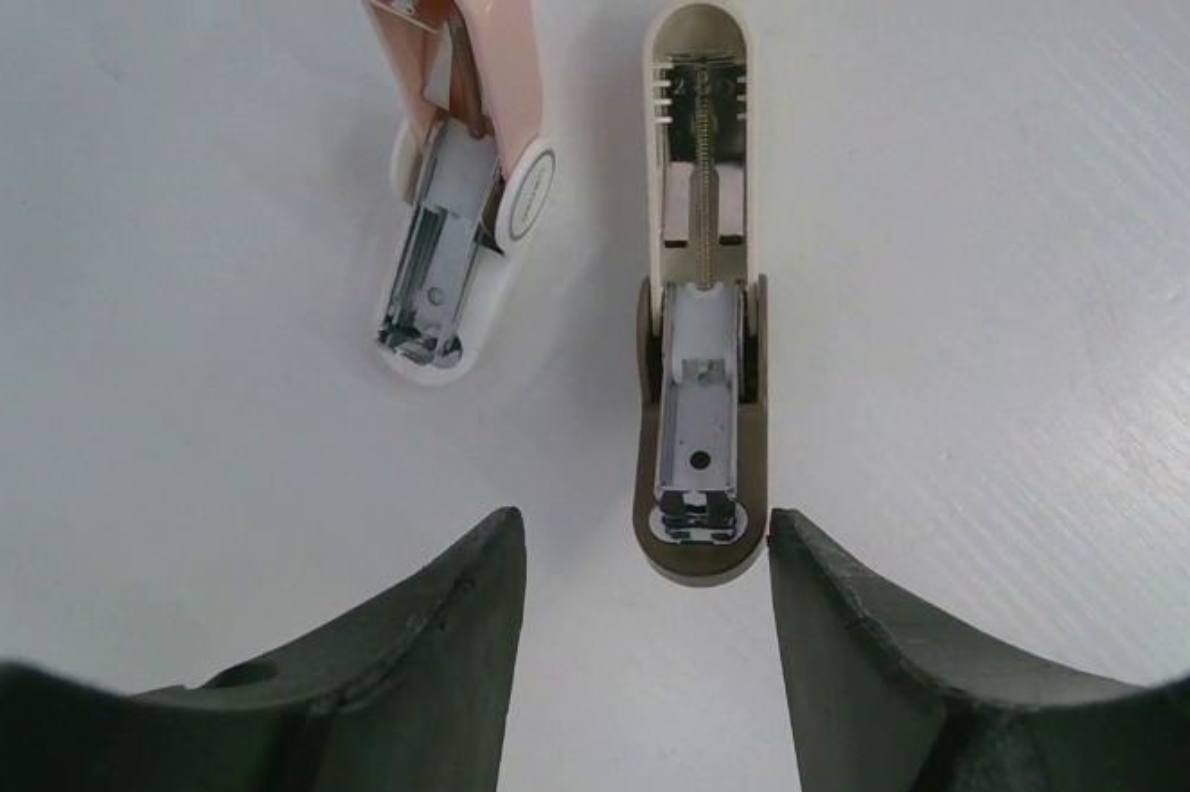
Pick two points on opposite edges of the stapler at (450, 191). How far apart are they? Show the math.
Real size ≈ 3.3 cm
Edge pixels: (397, 193), (549, 188)
Size in pixels = √((549 - 397)² + (193 - 188)²) = 152 px
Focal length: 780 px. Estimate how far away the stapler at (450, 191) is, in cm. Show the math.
Distance = focal length · real size / size in pixels = 780 · 3.3 / 152 = 16.9 cm
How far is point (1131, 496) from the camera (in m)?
0.18
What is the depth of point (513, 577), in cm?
13.3
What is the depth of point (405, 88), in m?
0.14
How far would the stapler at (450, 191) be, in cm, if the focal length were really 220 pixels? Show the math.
Distance = focal length · real size / size in pixels = 220 · 3.3 / 152 = 4.8 cm
